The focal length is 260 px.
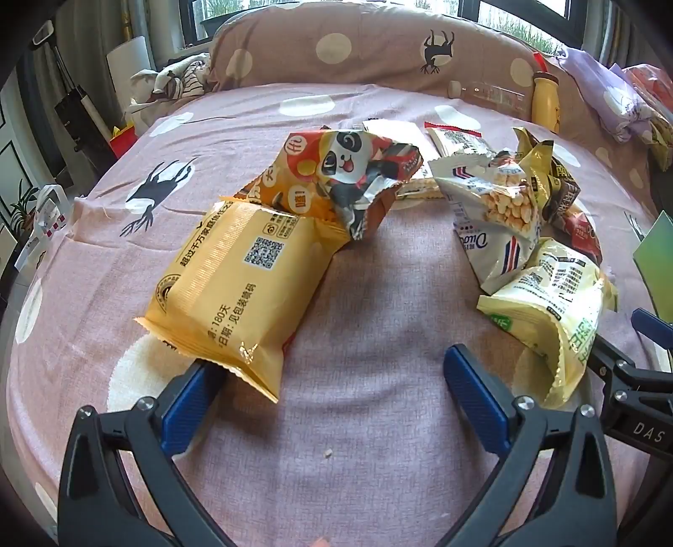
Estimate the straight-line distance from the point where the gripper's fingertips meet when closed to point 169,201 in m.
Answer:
0.157

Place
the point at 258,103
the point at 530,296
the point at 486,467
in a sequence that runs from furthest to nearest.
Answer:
the point at 258,103 → the point at 530,296 → the point at 486,467

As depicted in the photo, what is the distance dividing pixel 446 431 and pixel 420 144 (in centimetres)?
19.1

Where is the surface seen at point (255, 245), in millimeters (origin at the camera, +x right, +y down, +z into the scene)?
(-34, -12, 101)

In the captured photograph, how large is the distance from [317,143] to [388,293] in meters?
0.076

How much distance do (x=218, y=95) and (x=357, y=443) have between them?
0.490 m

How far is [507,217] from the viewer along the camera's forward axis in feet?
0.340

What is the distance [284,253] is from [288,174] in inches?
1.52

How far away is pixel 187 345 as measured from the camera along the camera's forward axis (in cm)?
8.4

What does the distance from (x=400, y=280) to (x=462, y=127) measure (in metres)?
0.240

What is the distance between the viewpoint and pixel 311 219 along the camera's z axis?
0.113m

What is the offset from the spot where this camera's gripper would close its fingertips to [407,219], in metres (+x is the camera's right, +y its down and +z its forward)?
(0.042, -0.068, 0.015)

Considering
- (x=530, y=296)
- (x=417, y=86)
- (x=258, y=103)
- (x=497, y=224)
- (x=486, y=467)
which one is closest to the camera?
(x=486, y=467)

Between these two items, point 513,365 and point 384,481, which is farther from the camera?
point 513,365

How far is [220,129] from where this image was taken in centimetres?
22.7

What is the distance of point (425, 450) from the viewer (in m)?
0.075

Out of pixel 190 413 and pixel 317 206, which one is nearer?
pixel 190 413

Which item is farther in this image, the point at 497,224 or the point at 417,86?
the point at 417,86

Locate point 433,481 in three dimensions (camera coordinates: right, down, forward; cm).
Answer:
(3.5, 7.5, 6.7)

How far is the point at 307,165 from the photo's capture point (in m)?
0.107

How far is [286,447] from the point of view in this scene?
0.077 metres

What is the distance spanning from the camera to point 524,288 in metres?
0.096

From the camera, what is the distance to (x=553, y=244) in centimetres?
11.0

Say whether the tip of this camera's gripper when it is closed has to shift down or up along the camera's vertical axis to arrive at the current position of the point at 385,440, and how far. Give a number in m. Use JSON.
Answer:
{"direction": "down", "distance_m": 0.025}

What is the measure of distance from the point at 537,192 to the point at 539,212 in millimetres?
13

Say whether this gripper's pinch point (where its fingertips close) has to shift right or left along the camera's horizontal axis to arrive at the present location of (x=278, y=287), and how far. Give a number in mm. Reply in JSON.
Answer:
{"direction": "left", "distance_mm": 22}

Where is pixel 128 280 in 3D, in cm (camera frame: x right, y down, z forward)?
(-12.5, 0.3, 11.7)
